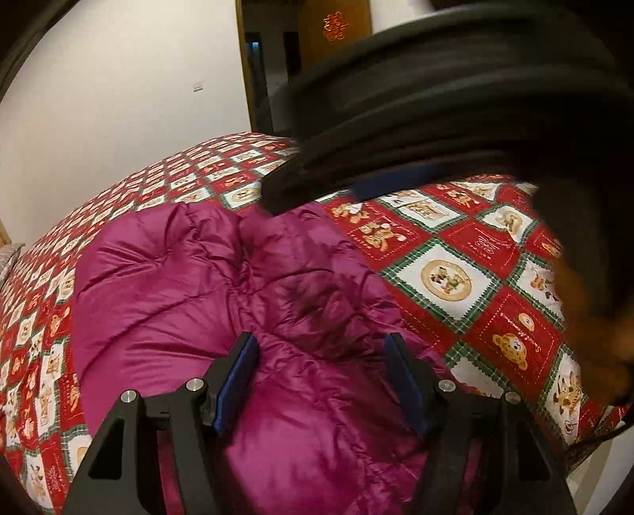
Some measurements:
Euclidean distance the surface at [451, 299] to the surface at [212, 175] (centimetres) = 53.6
the surface at [486, 202] depth (from camera) (centimetres) = 30.4
d(the surface at [510, 264], the surface at [486, 202]) (centimetres) = 14.9
the surface at [212, 175]/the surface at [510, 264] farther from lens = surface at [212, 175]
the surface at [222, 185]-to-surface at [134, 122] depth gap (centimetres) = 77.3
camera depth of the surface at [178, 136] (centimetres) = 152.1
distance between the surface at [134, 122] and the surface at [222, 185] (centimetres) = 177.0
sensor-to-surface at [451, 299] distance (centimetres) = 18.2
